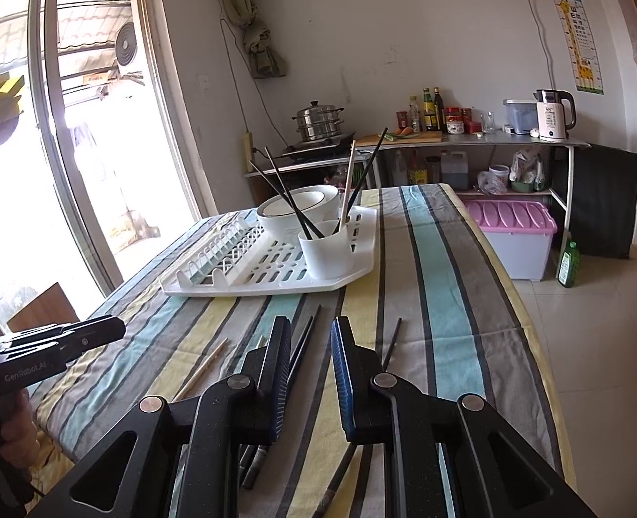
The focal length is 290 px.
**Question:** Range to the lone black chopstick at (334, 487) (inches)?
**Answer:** That's 6.4 in.

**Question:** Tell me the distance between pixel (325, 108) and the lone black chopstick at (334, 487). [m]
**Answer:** That's roughly 1.597 m.

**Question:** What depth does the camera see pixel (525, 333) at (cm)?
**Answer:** Roughly 23.5 cm.

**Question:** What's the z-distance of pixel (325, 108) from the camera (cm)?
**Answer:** That's 141.8 cm.

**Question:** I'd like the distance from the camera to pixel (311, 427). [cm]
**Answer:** I'd estimate 21.6 cm.

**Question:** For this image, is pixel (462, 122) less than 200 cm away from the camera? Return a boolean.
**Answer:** true

